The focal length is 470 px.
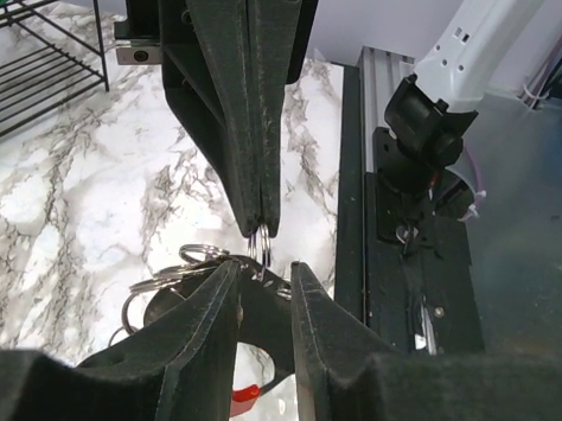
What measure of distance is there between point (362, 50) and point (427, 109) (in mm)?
359

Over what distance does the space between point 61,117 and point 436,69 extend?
0.439m

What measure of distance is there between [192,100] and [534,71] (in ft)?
2.488

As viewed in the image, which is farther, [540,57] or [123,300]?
[540,57]

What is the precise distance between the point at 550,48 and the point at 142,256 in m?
0.696

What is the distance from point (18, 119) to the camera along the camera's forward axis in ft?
1.807

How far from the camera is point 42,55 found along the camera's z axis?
634mm

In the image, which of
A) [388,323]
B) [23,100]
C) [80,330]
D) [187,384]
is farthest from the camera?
[23,100]

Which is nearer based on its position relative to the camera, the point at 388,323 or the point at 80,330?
the point at 80,330

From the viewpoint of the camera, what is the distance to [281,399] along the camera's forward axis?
1.327ft

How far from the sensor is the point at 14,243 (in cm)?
44.9

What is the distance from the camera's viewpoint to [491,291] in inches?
20.47

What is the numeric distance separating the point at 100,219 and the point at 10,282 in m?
0.103

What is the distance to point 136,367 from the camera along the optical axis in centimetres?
7.0

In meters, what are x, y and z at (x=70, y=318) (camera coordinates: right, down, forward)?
(-0.188, 0.097, 0.414)

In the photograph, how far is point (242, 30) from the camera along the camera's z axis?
0.474ft

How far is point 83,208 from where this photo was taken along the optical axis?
19.32 inches

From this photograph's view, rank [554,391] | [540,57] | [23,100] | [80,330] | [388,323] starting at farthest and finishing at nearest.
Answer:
[540,57] → [23,100] → [388,323] → [80,330] → [554,391]

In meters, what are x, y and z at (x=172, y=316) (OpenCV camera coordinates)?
(-0.023, 0.022, 0.098)

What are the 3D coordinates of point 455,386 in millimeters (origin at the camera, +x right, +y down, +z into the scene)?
(12, 12, 32)

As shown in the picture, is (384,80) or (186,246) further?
(384,80)

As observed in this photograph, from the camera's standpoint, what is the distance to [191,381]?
7.5cm

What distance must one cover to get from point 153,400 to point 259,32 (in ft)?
0.390
